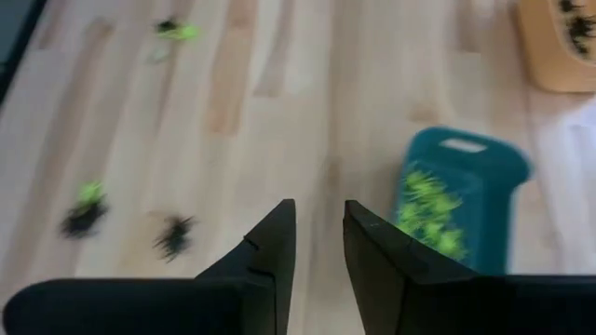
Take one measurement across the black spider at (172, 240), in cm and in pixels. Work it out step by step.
Physical span ≈ 4.3 cm
Edge pixels: (168, 262), (177, 216)
Span in the image = √((177 - 168)² + (262 - 216)²) = 47 px
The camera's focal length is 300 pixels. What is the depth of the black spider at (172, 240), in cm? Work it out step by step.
Depth = focal length × physical span / span in the image = 300 × 4.3 / 47 = 27.4 cm
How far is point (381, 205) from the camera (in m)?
0.297
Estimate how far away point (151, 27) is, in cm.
37.1
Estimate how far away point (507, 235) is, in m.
0.251
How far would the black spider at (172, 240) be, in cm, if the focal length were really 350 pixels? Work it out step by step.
Depth = focal length × physical span / span in the image = 350 × 4.3 / 47 = 32.0 cm
